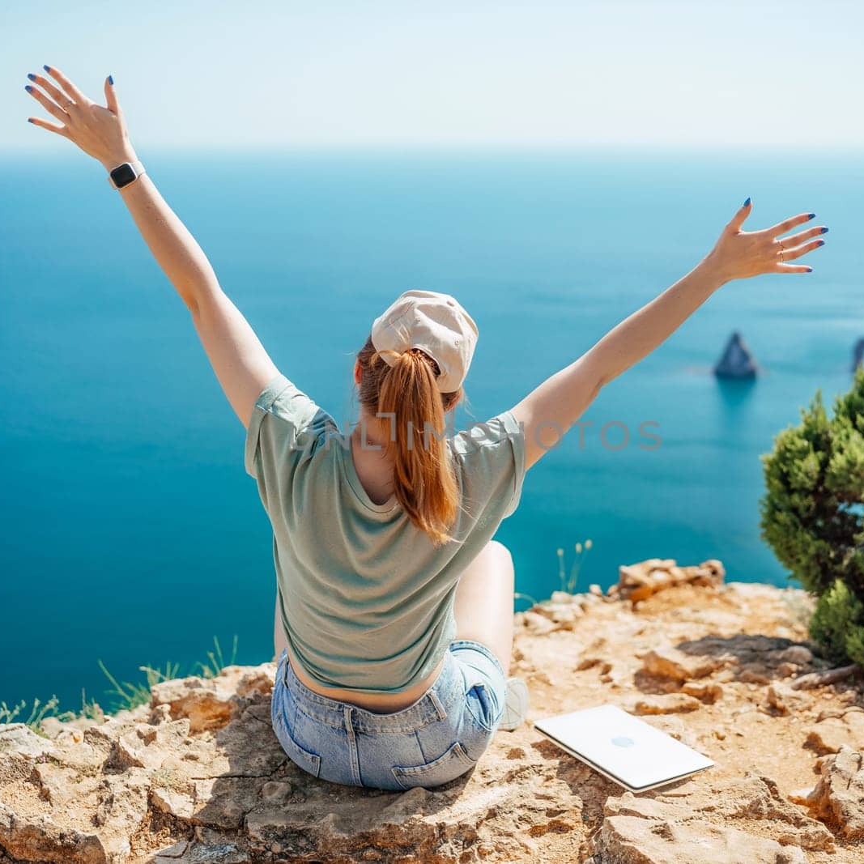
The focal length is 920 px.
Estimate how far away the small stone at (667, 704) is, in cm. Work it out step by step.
Edges: (633, 708), (701, 702)
True span ≈ 22.9 cm
Apparent span = √((701 − 633)² + (708 − 702)²) = 68 px
Distance from the camera = focal length × true span / apparent span = 920 × 22.9 / 68 = 309.8 cm
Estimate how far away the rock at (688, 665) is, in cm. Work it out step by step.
Edges: (642, 656), (717, 670)
True span ≈ 28.9 cm
Apparent span = √((717 − 642)² + (670 − 656)²) = 76 px
Distance from the camera = focal length × true span / apparent span = 920 × 28.9 / 76 = 349.8 cm
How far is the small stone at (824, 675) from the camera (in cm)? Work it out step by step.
Edges: (790, 685), (859, 670)
True span ≈ 25.1 cm
Apparent span = √((859 − 790)² + (685 − 670)²) = 71 px
Distance from the camera = focal length × true span / apparent span = 920 × 25.1 / 71 = 325.2 cm
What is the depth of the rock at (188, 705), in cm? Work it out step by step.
Edges: (150, 704), (236, 704)
True span ≈ 25.4 cm
Apparent span = 236 − 150 = 86 px
Distance from the camera = focal length × true span / apparent span = 920 × 25.4 / 86 = 271.7 cm
